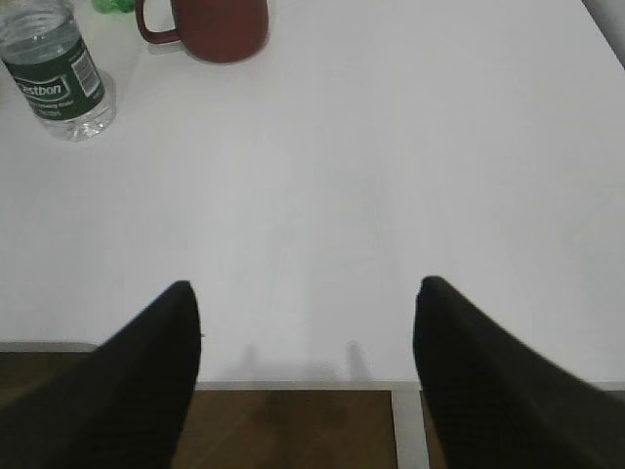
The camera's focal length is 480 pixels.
**With only rightward moves allowed in the camera's view, which of the red mug or the bottle at column 46, row 58 should be moved to close the gap between them? Return JSON.**
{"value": "the bottle"}

**Which arrow key, right or left, moves a cursor on this image from the red mug toward the bottle at column 46, row 58? Return JSON.**
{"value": "left"}

